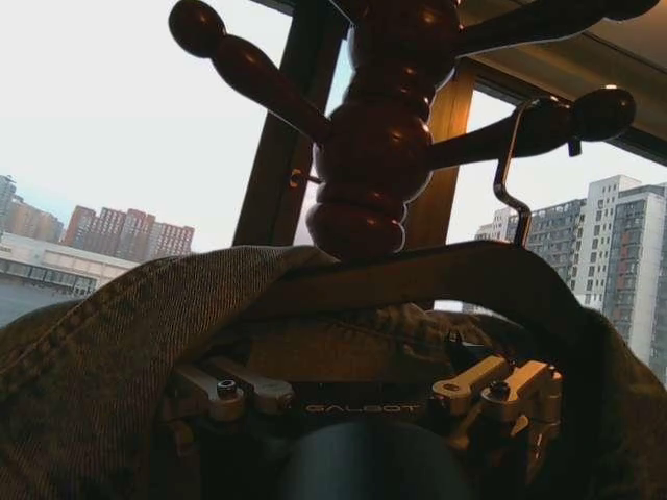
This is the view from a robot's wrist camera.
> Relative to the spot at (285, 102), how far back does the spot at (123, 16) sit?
101 cm.
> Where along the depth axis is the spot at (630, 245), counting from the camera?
168 cm.
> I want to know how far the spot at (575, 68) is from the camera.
145 cm.
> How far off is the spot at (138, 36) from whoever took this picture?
126 cm.
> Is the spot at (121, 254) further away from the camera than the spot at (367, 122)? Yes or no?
Yes.
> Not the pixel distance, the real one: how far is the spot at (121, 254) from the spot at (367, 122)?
114 cm.
